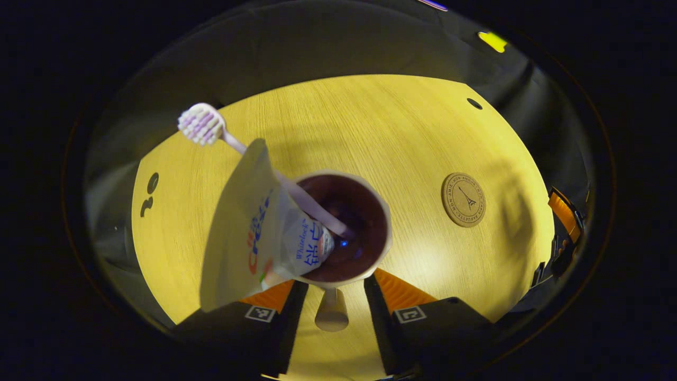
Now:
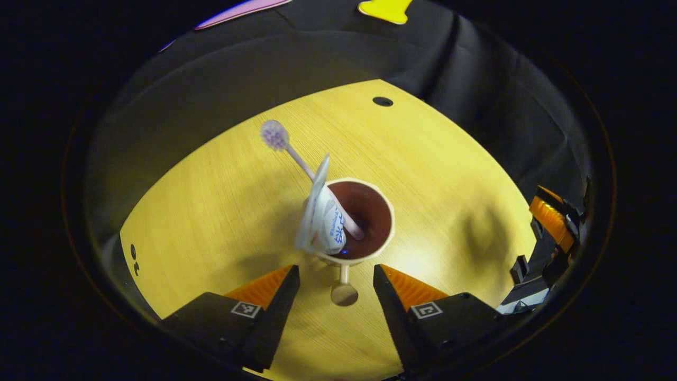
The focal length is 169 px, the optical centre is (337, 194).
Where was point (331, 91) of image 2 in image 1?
[434, 80]
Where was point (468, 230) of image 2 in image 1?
[525, 220]
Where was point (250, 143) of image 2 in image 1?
[374, 94]
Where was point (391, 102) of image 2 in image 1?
[480, 107]
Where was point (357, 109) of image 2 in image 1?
[458, 102]
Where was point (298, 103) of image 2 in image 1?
[411, 79]
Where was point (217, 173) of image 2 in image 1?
[336, 108]
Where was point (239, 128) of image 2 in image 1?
[357, 79]
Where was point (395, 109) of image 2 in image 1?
[482, 113]
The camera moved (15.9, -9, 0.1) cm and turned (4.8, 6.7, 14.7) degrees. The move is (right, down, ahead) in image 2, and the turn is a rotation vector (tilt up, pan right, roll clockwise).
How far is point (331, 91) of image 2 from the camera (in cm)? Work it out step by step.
Match in image 1: (434, 80)
Lens distortion: too large to triangulate
Estimated depth: about 38.2 cm
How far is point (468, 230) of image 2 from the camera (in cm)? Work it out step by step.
Match in image 1: (525, 220)
Lens distortion: too large to triangulate
Estimated depth: about 21.8 cm
